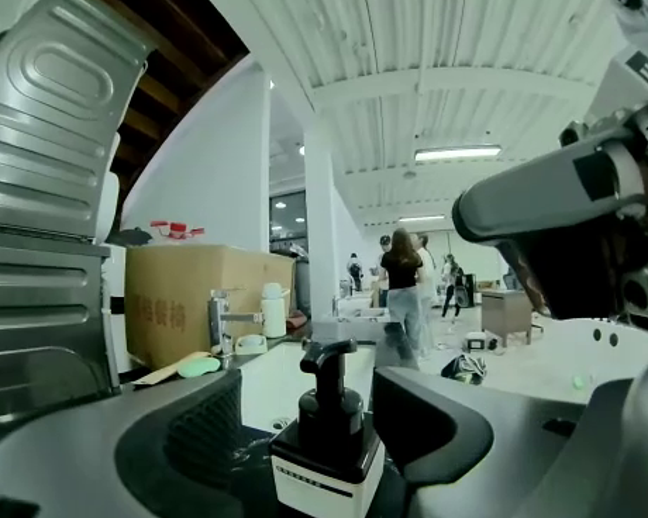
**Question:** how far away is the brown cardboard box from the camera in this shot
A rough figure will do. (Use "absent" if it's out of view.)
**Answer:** 22 inches

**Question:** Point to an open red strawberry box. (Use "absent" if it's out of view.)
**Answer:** absent

